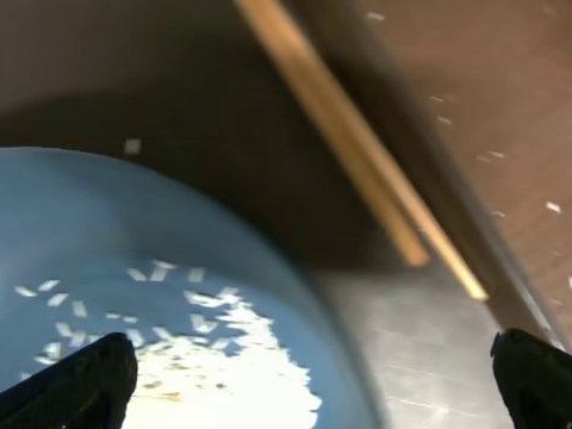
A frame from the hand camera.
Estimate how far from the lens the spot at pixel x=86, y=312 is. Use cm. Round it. 15
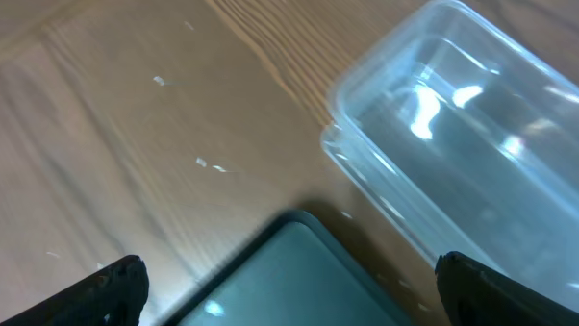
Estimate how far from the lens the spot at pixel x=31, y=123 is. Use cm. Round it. 36
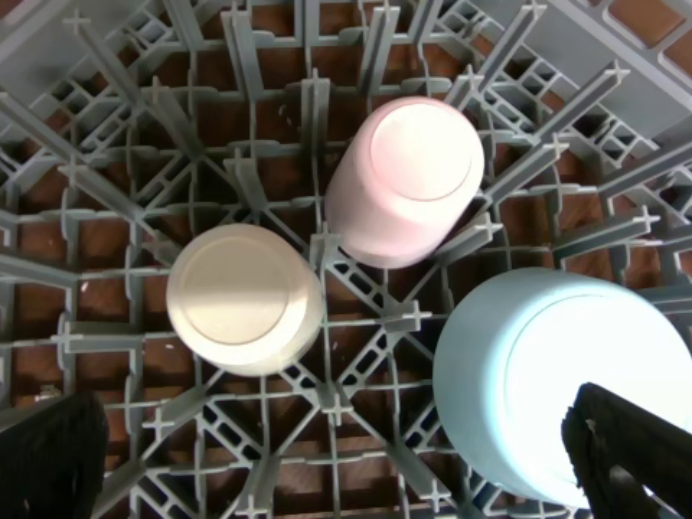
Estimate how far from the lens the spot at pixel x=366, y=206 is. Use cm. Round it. 21
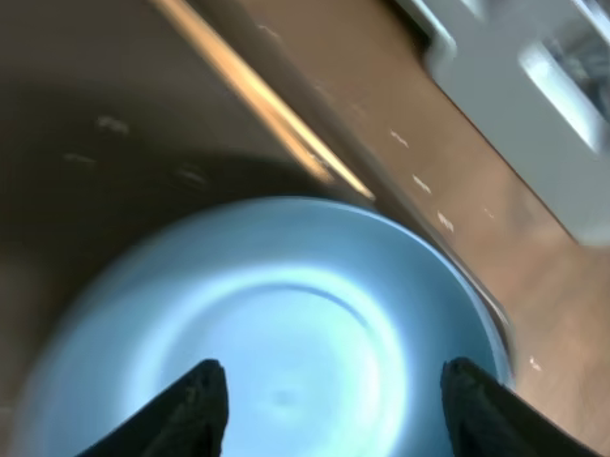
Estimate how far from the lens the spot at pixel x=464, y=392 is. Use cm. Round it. 7
